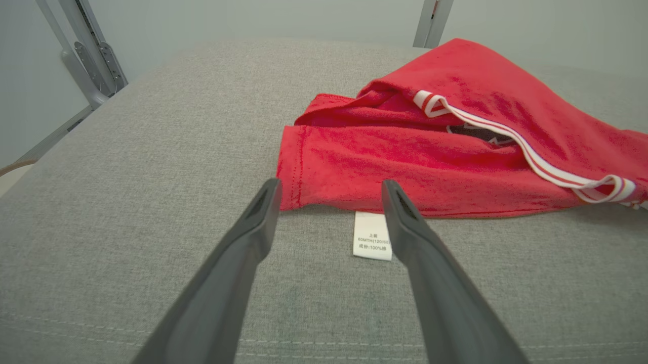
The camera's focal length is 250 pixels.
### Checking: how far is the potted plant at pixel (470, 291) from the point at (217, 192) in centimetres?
I don't see the potted plant anywhere in the frame.

### At which pixel can you see a white label, and how far away, in centimetres?
(372, 235), 17.0 centimetres

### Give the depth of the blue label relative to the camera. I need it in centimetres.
I can't find the blue label in this picture.

### I'd like the distance from the camera to the point at (494, 27). I need it in centimetres.
The distance between the lens and the point at (494, 27) is 67.9 centimetres.

